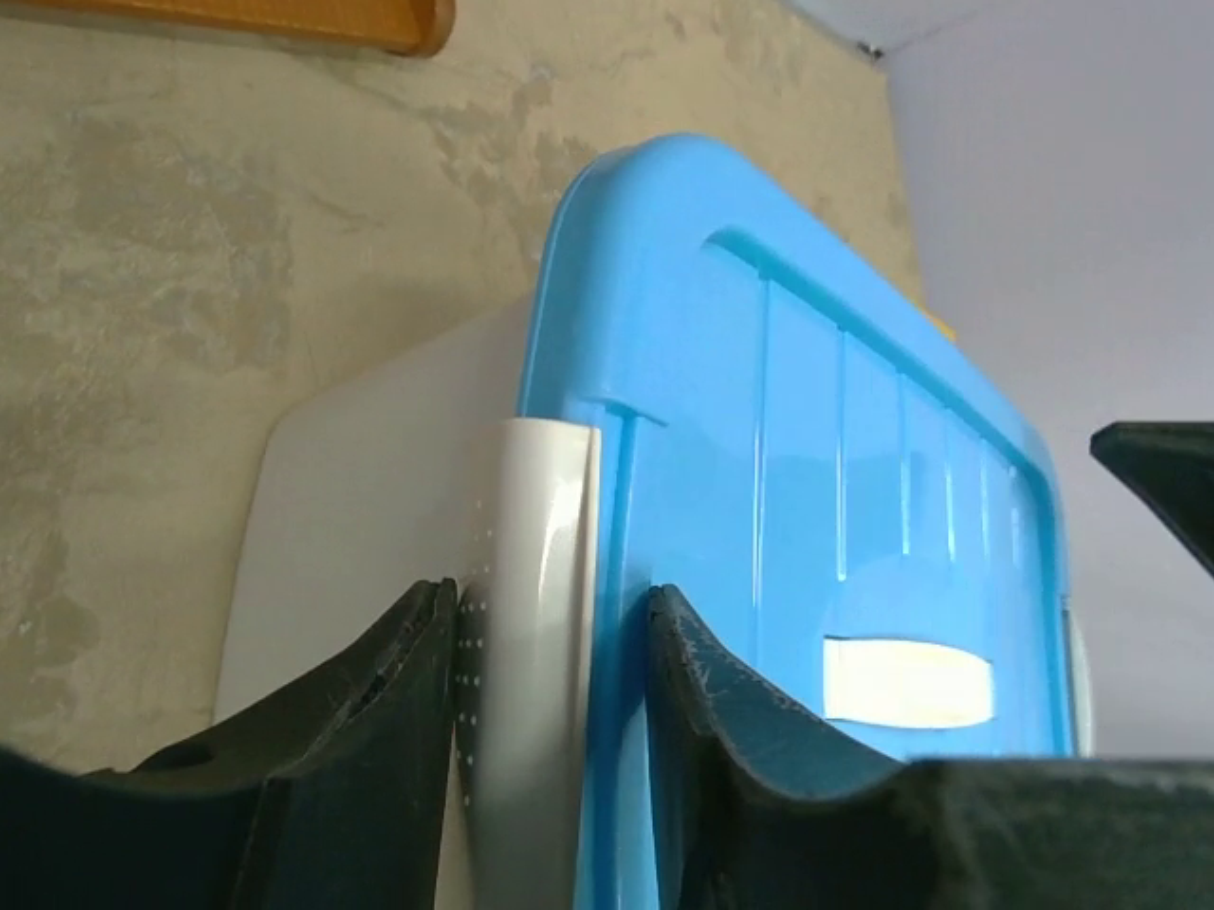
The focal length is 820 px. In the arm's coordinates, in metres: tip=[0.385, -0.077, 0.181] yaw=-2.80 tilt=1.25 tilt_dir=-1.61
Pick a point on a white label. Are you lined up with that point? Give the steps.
White label: at (900, 683)
Spot straight below the gripper: (555, 595)
Gap right in the image ≈ 0.128 m
Gap up in the image ≈ -0.018 m
Image right, in the arm's axes = (cos(yaw), sin(yaw)) = (cos(-2.80), sin(-2.80)) = (-0.942, -0.335)
Image up, in the arm's axes = (-sin(yaw), cos(yaw)) = (0.335, -0.942)
Move = gap right × image right + gap up × image up = 0.128 × (-0.942, -0.335) + (-0.018) × (0.335, -0.942) = (-0.127, -0.026) m
Target = tip + move = (0.385, -0.077) + (-0.127, -0.026) = (0.258, -0.103) m
Length of the move = √((-0.127)² + (-0.026)²) = 0.130 m
Lined up (within 0.02 m)? 0.130 ≥ 0.02, so no
